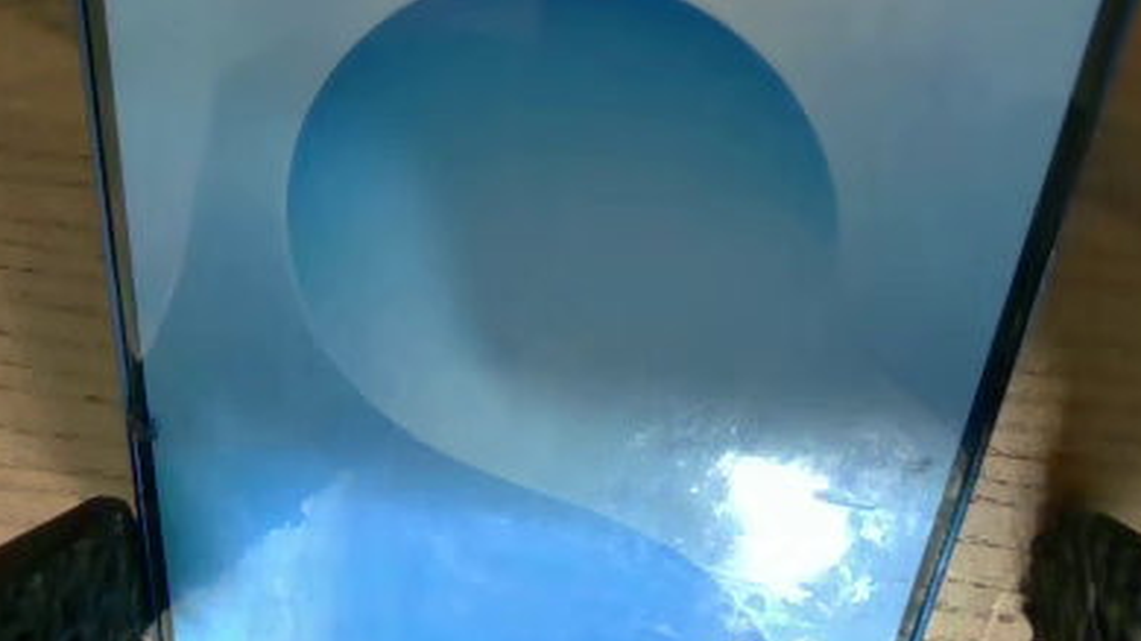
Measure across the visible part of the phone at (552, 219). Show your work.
True size ≈ 8.3 cm
Opposite edges: (106, 219), (1057, 219)
Size in pixels = 1057 - 106 = 951 px
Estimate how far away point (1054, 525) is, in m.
0.094
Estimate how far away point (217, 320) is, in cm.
8.5
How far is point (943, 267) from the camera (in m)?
0.081
